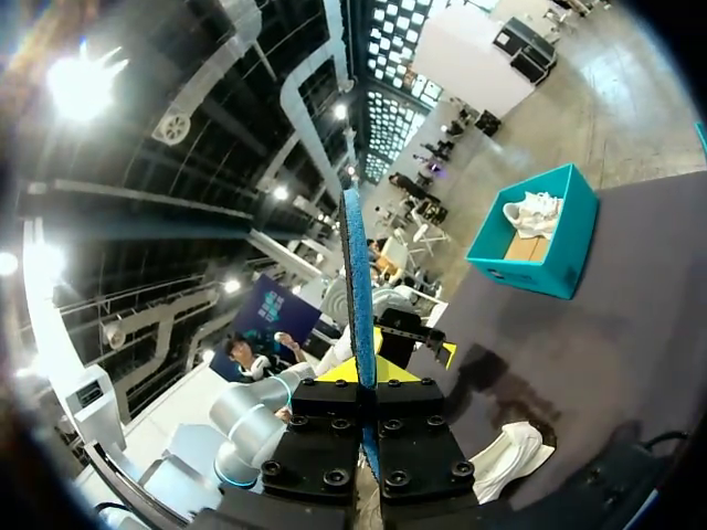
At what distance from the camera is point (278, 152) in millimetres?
5641

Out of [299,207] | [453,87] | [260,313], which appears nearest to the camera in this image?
[260,313]

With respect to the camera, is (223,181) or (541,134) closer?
(541,134)

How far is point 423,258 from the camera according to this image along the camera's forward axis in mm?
4428

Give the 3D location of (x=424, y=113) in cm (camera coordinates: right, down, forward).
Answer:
(168.7, -479.2, 570.9)

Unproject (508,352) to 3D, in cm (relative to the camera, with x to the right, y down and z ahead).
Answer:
(35.4, 20.6, 48.7)

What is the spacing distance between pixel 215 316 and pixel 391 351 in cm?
788.3

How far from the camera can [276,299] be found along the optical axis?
1.858 metres

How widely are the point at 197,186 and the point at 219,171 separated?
2.137ft

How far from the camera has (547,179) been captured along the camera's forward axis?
46.3 cm

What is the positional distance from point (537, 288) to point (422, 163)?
22.637 ft

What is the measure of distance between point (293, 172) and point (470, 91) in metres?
5.657

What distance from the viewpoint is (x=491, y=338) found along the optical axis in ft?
1.916

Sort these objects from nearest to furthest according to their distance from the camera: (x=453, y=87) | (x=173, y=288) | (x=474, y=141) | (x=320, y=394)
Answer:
(x=320, y=394), (x=453, y=87), (x=173, y=288), (x=474, y=141)

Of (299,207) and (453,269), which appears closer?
(453,269)

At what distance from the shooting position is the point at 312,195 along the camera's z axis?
7.191m

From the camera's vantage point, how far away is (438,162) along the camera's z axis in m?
6.115

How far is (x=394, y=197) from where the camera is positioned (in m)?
6.614

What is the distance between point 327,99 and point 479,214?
18.560 feet

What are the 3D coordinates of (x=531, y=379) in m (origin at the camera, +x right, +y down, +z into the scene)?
(0.349, 0.231, 0.369)

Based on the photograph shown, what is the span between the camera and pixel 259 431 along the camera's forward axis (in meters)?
0.343

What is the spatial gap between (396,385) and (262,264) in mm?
7747
